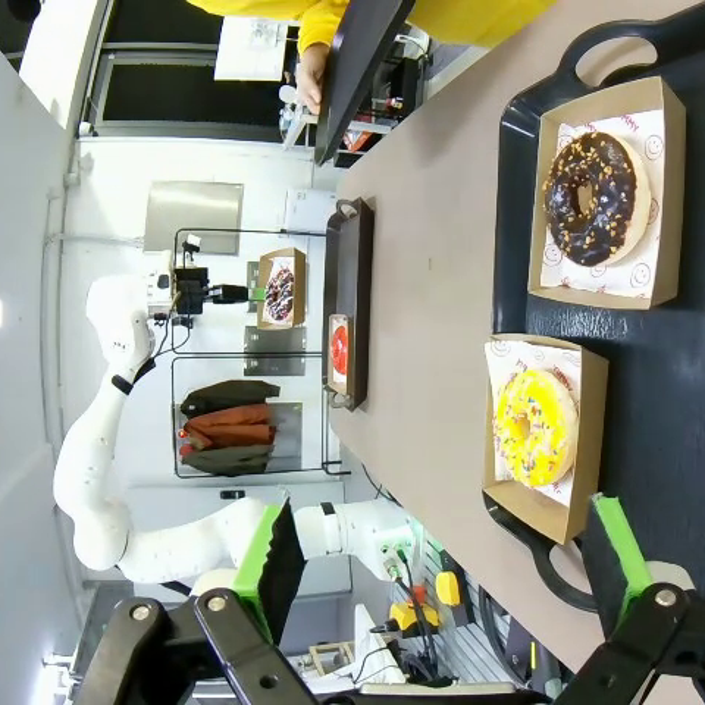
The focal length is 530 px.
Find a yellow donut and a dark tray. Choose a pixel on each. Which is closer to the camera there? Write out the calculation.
Yellow donut: at (536, 414), depth ≈ 39.8 cm
Dark tray: at (696, 360), depth ≈ 29.6 cm
Compare the depths: 29.6 < 39.8
Closer to the camera: dark tray
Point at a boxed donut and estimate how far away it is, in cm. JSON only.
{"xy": [611, 146], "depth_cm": 31.4}
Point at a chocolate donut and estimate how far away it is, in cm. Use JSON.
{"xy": [598, 234], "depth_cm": 33.2}
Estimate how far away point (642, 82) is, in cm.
28.3
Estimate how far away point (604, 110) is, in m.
0.334
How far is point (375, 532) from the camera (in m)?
1.080
